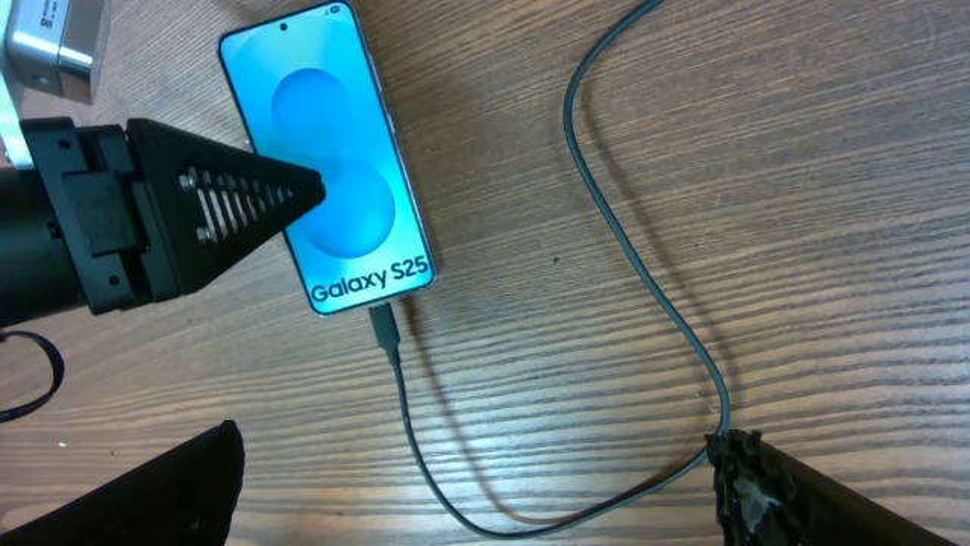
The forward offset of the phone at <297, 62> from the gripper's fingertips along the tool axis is 7 in.
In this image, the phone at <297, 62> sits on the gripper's left.
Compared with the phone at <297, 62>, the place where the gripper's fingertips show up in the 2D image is lower.
